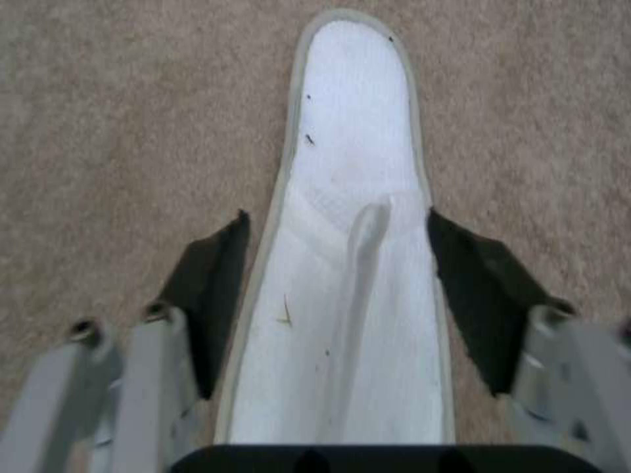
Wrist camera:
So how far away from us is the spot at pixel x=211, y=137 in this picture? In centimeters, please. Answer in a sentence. The spot at pixel x=211, y=137 sits about 19.8 centimeters away.
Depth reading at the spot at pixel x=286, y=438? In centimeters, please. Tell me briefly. About 14.1 centimeters from the camera.
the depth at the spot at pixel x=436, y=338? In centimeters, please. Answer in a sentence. I'd estimate 16.2 centimeters.
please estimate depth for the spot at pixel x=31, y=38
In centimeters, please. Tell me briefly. Around 20.6 centimeters.
